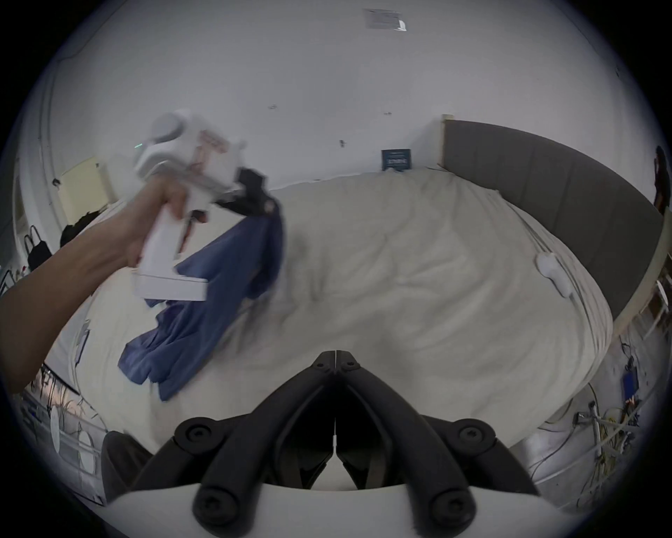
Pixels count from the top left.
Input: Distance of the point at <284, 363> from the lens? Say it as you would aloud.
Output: twenty-nine centimetres
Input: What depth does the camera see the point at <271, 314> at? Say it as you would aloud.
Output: thirty-six centimetres
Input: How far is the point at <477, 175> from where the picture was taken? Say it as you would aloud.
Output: sixty-six centimetres
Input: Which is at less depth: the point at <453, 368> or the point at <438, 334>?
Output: the point at <453, 368>
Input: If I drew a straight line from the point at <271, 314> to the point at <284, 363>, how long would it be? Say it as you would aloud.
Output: eleven centimetres
